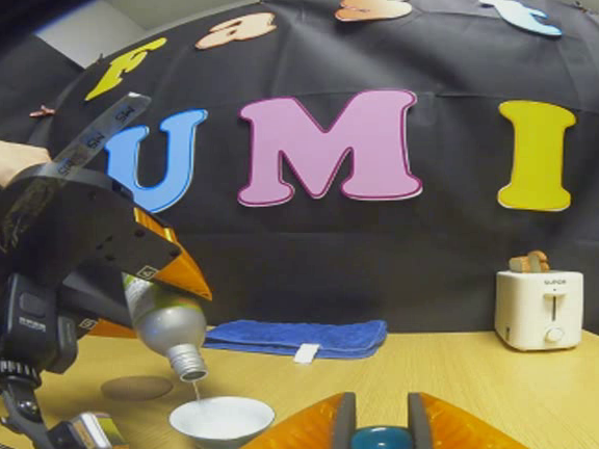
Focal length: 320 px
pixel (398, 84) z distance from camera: 562 millimetres
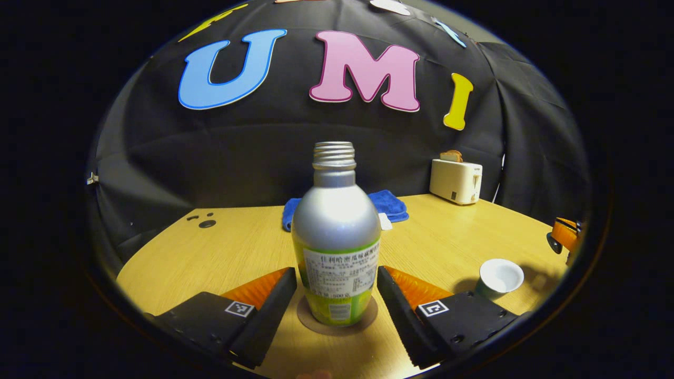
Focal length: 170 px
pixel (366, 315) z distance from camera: 139 millimetres
